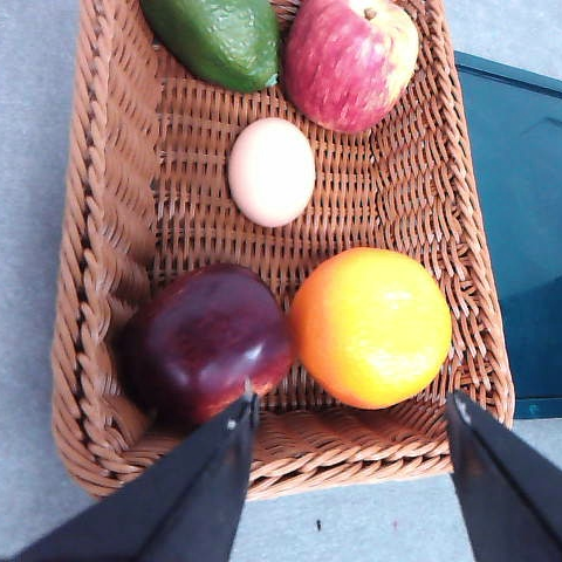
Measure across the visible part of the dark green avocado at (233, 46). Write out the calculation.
Real size ≈ 6.0 cm
Edge pixels: (166, 46), (279, 46)
Apparent size = 279 - 166 = 113 px
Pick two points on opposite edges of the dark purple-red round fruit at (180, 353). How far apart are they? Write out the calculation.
Real size ≈ 7.0 cm
Edge pixels: (122, 381), (279, 308)
Apparent size = √((279 - 122)² + (381 - 308)²) = 173 px
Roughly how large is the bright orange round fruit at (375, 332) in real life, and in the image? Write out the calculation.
Real size ≈ 7.4 cm
Edge pixels: (327, 260), (416, 394)
Apparent size = √((416 - 327)² + (394 - 260)²) = 161 px
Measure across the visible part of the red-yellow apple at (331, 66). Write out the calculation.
Real size ≈ 7.3 cm
Edge pixels: (282, 66), (416, 66)
Apparent size = 416 - 282 = 134 px
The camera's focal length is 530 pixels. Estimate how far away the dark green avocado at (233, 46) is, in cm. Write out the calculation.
Distance from the camera = focal length · real size / apparent size = 530 · 6.0 / 113 = 28.1 cm
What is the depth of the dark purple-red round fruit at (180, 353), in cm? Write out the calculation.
Distance from the camera = focal length · real size / apparent size = 530 · 7.0 / 173 = 21.4 cm
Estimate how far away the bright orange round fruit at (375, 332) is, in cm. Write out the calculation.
Distance from the camera = focal length · real size / apparent size = 530 · 7.4 / 161 = 24.4 cm
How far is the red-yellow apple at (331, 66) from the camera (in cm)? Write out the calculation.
Distance from the camera = focal length · real size / apparent size = 530 · 7.3 / 134 = 28.9 cm
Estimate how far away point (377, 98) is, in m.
0.289
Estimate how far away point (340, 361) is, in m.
0.232
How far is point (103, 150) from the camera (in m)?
0.215
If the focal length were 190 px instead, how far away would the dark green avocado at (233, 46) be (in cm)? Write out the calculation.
Distance from the camera = focal length · real size / apparent size = 190 · 6.0 / 113 = 10.1 cm
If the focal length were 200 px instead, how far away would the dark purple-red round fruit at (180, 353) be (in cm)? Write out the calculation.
Distance from the camera = focal length · real size / apparent size = 200 · 7.0 / 173 = 8.1 cm
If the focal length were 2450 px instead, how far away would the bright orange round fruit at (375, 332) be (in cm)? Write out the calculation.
Distance from the camera = focal length · real size / apparent size = 2450 · 7.4 / 161 = 112.6 cm
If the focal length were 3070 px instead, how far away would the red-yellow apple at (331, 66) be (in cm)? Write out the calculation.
Distance from the camera = focal length · real size / apparent size = 3070 · 7.3 / 134 = 167.2 cm
